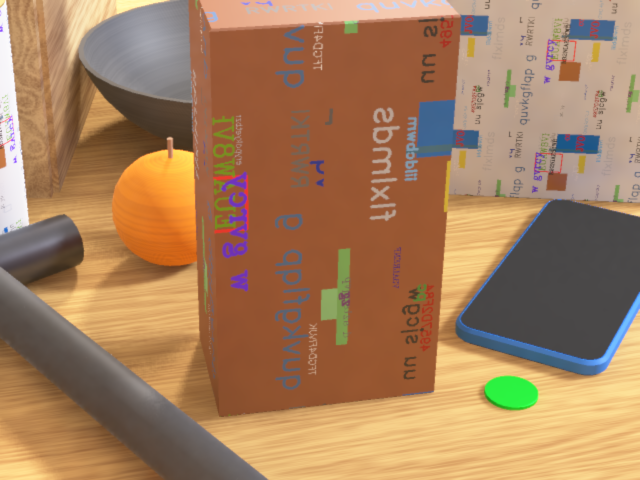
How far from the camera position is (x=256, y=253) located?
0.511m

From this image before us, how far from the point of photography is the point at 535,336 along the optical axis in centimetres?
59.0

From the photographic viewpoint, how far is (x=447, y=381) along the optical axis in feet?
1.877

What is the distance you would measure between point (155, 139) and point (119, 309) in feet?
0.629

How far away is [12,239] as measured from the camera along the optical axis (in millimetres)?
623

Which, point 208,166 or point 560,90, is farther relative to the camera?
point 560,90

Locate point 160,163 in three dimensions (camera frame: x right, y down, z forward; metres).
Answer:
(-0.077, -0.037, 0.633)

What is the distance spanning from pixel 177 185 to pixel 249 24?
16.9 cm

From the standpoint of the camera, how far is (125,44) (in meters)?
0.824

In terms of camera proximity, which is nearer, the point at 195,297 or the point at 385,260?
the point at 385,260

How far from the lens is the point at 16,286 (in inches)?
23.11

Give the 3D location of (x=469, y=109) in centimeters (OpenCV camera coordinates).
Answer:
(8.0, -7.0, 70.2)

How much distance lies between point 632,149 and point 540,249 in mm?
93

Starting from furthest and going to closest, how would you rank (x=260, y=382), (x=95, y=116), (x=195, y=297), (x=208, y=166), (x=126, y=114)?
(x=95, y=116)
(x=126, y=114)
(x=195, y=297)
(x=260, y=382)
(x=208, y=166)

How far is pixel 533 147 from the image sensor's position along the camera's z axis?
71.1cm

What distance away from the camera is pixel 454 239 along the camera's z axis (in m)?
0.684

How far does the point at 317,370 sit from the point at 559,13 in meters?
0.248
